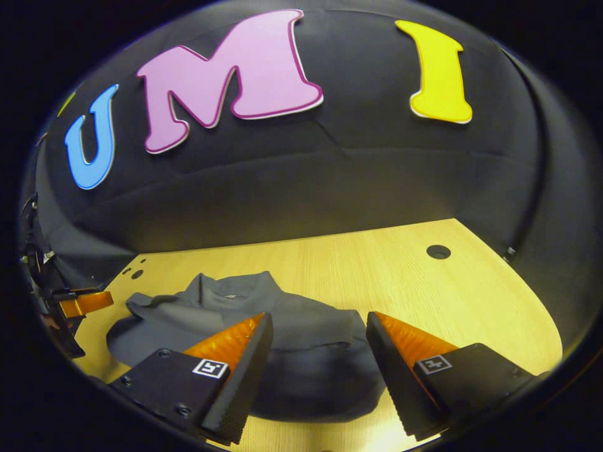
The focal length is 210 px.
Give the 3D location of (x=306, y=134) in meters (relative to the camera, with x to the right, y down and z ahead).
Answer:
(0.007, -0.177, 0.313)

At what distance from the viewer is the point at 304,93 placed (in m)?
0.256

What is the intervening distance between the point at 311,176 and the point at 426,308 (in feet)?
1.081

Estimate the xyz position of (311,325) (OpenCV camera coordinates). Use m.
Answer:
(0.011, 0.154, 0.244)

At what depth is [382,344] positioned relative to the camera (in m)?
0.095

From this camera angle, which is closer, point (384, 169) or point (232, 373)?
point (232, 373)

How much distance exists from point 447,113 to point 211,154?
46.7 cm

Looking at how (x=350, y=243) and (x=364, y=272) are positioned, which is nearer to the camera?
(x=364, y=272)

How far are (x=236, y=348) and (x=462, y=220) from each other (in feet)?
2.028

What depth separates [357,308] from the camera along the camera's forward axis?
27.7 centimetres

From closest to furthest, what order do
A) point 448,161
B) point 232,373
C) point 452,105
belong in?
point 232,373 < point 452,105 < point 448,161

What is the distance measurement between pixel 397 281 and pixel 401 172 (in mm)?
246

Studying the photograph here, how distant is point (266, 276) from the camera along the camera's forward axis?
356 mm

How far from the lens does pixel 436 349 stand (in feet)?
0.228

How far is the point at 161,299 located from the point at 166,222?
23.3 cm

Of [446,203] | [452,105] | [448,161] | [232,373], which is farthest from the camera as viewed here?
[446,203]

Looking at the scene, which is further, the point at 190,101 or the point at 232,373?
the point at 190,101

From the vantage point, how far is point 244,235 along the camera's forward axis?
19.13 inches

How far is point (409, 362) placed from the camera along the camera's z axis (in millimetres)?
65

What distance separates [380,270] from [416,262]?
0.246 ft

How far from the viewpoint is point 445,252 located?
34.1 cm

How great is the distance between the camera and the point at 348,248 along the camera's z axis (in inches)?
16.98

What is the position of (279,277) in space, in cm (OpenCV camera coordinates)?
(-4.5, 11.6, 38.4)
